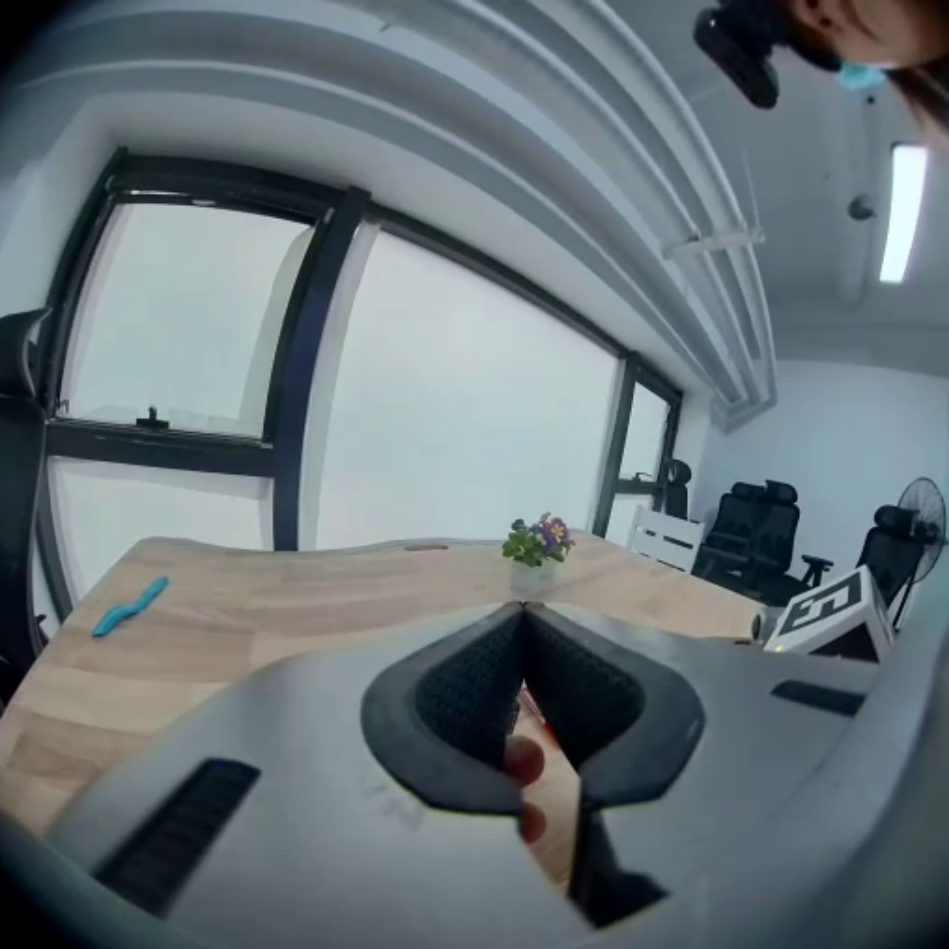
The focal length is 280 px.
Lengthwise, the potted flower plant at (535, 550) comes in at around 18.8 cm.
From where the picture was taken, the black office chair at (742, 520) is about 211.6 cm away.
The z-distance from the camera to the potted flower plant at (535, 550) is 55.8 cm.
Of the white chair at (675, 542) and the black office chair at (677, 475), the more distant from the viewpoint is the black office chair.
